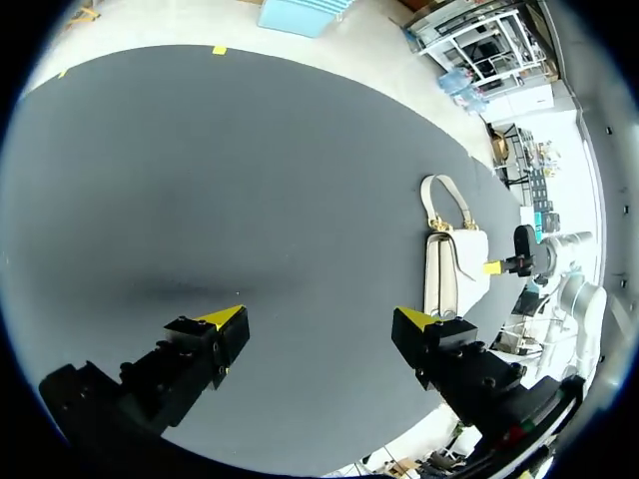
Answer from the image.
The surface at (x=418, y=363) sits 7.3 cm from the camera.
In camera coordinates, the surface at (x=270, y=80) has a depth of 18.6 cm.
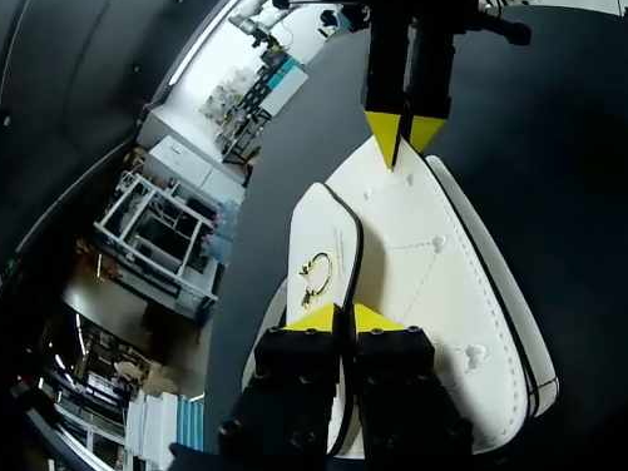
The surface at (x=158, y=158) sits 413.3 cm from the camera.
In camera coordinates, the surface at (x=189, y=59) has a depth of 445.7 cm.
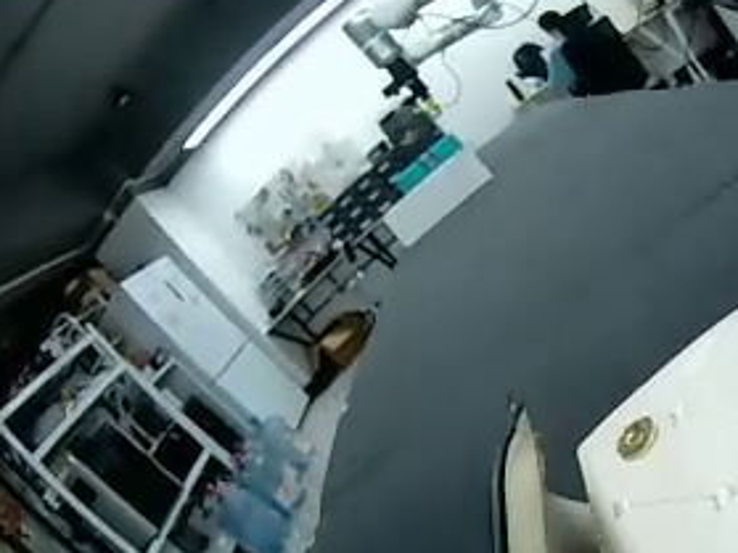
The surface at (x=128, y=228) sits 575.5 cm from the camera.
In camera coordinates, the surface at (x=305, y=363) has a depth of 570.4 cm.
